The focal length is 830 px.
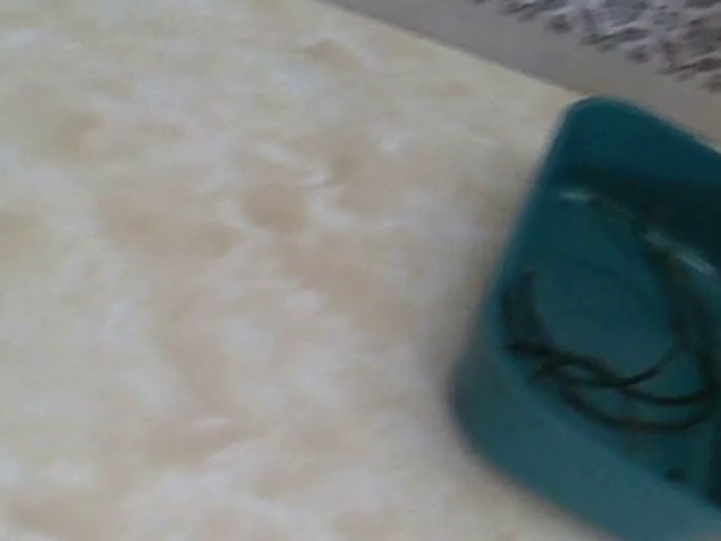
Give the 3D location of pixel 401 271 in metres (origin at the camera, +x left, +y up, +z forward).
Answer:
(-0.021, -0.001, 0.441)

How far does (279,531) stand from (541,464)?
0.115m

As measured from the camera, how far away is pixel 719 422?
0.440m

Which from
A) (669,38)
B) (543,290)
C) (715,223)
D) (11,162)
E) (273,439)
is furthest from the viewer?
(669,38)

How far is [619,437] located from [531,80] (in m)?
0.280

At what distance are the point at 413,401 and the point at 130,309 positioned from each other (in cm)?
13.9

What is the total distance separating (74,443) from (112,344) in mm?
51

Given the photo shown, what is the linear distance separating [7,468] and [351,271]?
7.70 inches

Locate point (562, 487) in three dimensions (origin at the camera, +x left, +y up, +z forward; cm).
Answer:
(-8.8, -9.5, 35.7)

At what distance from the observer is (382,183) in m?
0.479

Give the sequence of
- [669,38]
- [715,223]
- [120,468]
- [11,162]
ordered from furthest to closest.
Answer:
[669,38] > [715,223] > [11,162] > [120,468]

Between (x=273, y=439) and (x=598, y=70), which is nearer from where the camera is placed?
(x=273, y=439)

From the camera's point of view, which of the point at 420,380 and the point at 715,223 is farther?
the point at 715,223

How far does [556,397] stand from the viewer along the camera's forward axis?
0.419m

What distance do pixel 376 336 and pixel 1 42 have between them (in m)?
0.258

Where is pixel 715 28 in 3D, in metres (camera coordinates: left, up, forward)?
(-0.231, 0.156, 0.568)

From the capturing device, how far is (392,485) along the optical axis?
358 millimetres

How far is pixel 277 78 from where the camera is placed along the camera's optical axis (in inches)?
19.88

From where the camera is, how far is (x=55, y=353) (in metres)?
0.342

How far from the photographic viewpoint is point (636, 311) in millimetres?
480

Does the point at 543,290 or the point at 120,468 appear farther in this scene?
the point at 543,290

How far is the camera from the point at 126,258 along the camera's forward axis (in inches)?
15.18

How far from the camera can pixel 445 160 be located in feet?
1.674
